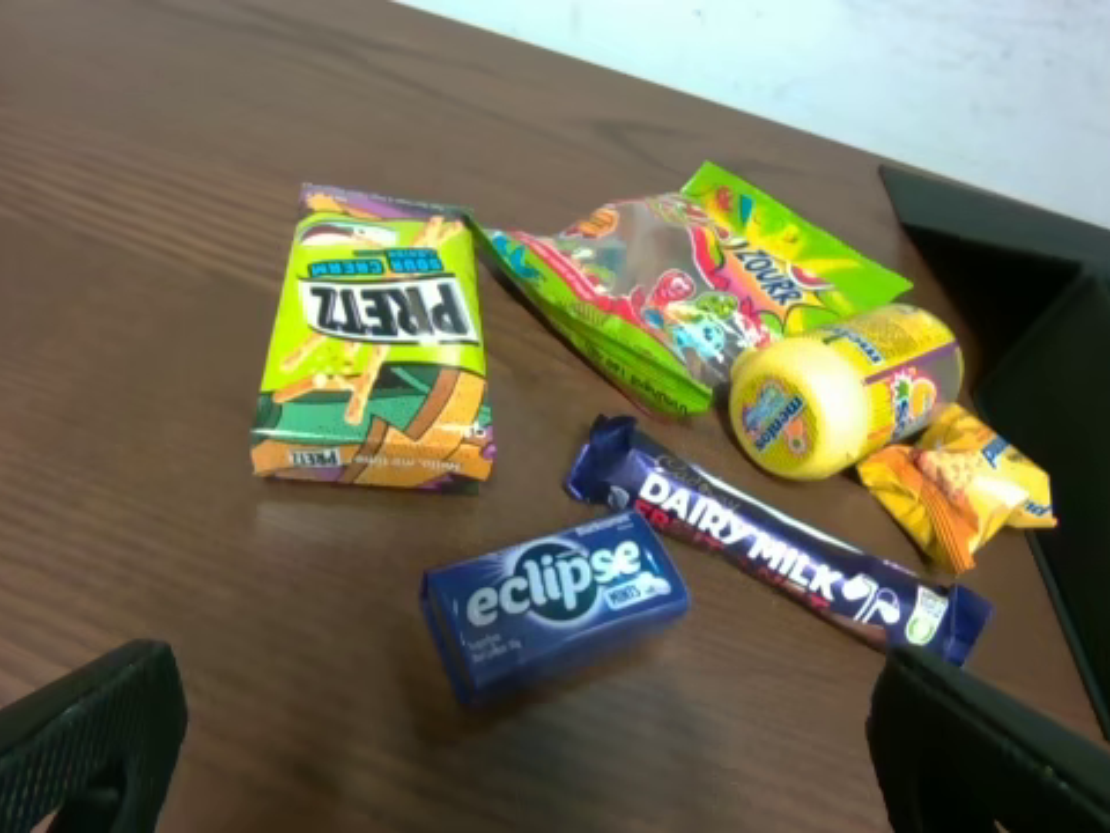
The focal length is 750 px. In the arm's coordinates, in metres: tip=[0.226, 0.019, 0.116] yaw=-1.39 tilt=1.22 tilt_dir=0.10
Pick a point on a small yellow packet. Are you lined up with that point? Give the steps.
Small yellow packet: pixel (960, 487)
Going straight down, the gripper lands: below the picture
Gap right in the picture ≈ 0.187 m
Gap up in the picture ≈ 0.131 m
Picture right, in the arm's axes = (cos(yaw), sin(yaw)) = (cos(-1.39), sin(-1.39)) = (0.180, -0.984)
Picture up, in the arm's axes = (-sin(yaw), cos(yaw)) = (0.984, 0.180)
Move = gap right × picture right + gap up × picture up = 0.187 × (0.180, -0.984) + 0.131 × (0.984, 0.180) = (0.163, -0.160) m
Target = tip + move = (0.226, 0.019) + (0.163, -0.160) = (0.389, -0.141) m
Distance to move = √(0.163² + (-0.160)²) = 0.228 m
Lined up (within 0.02 m)? 0.228 ≥ 0.02, so no
